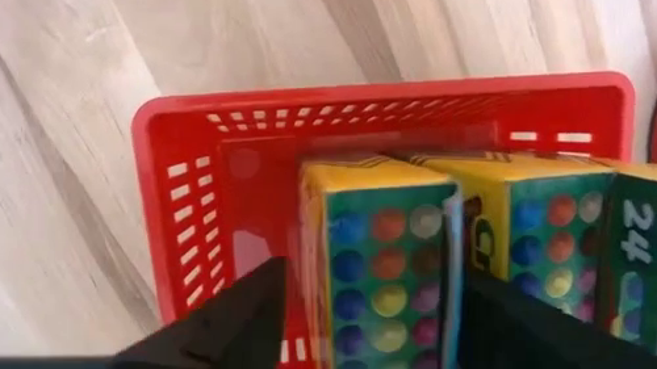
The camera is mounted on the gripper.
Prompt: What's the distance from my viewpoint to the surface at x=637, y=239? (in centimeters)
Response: 8.3 centimetres.

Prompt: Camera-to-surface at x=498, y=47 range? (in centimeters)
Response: 18.3 centimetres.

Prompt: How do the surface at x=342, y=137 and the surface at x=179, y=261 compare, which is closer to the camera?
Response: The surface at x=179, y=261.

